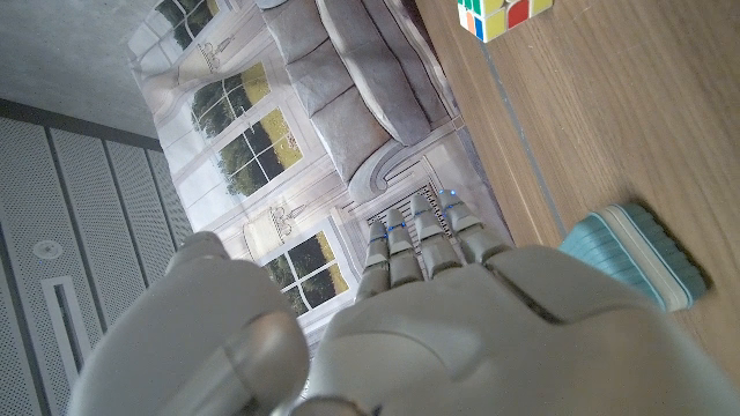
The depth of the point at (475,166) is 62.9cm.
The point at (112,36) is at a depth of 101.5cm.
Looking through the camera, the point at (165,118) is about 84.1cm away.
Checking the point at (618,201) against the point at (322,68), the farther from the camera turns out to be the point at (322,68).
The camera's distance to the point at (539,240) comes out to 44.7cm.
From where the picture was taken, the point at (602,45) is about 18.5cm away.
